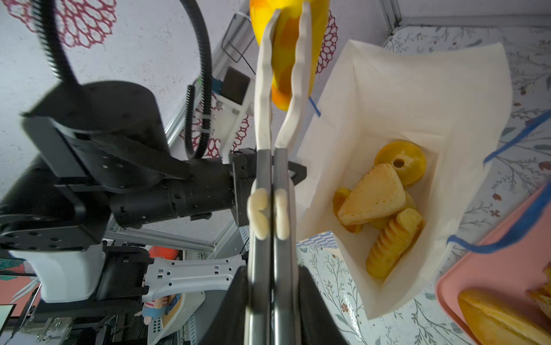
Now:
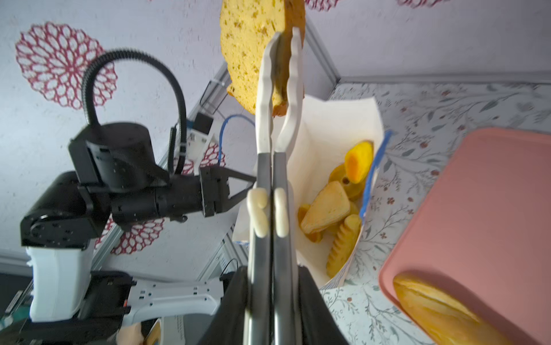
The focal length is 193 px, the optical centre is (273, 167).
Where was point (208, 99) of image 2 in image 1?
[232, 40]
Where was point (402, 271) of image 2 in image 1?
[473, 287]
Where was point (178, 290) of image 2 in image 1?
[199, 269]
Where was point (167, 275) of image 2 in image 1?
[187, 235]
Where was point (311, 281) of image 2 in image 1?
on the gripper
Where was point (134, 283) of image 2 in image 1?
[151, 261]
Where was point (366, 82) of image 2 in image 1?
[444, 25]
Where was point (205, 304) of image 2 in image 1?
[228, 284]
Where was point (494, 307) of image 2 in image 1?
out of view
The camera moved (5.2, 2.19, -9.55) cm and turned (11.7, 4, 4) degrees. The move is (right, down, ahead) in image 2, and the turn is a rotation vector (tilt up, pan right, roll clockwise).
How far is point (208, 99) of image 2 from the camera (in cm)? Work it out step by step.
Match in image 1: (232, 40)
Lens distortion: small, but non-square pixels can throw off triangulation
Depth ≈ 59.4 cm
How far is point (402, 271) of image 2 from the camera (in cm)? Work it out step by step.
Match in image 1: (473, 287)
Lens distortion: small, but non-square pixels can throw off triangulation
Depth ≈ 38.2 cm
